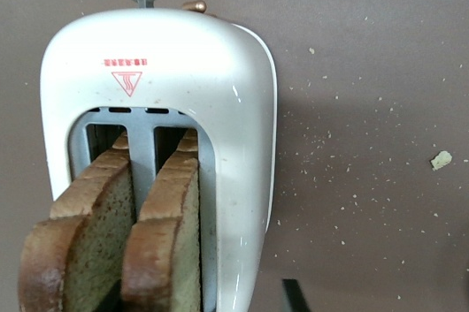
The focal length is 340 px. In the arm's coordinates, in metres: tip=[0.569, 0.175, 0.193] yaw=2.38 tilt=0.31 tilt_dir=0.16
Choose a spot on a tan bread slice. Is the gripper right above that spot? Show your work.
Tan bread slice: at (73, 250)
Going straight down, the gripper lands at: (223, 248)
Gap right in the picture: about -0.053 m
Gap up in the picture: about 0.031 m
Picture right, in the arm's axes = (cos(yaw), sin(yaw)) = (cos(2.38), sin(2.38)) = (-0.724, 0.690)
Picture up, in the arm's axes = (-sin(yaw), cos(yaw)) = (-0.690, -0.724)
Move = gap right * picture right + gap up * picture up = -0.053 * (-0.724, 0.690) + 0.031 * (-0.690, -0.724) = (0.017, -0.059) m
Target = tip + move = (0.569, 0.175) + (0.017, -0.059) = (0.586, 0.116) m
Length of the move = sqrt(0.017^2 + (-0.059)^2) = 0.061 m
Lined up (within 0.02 m)? 0.061 >= 0.02, so no
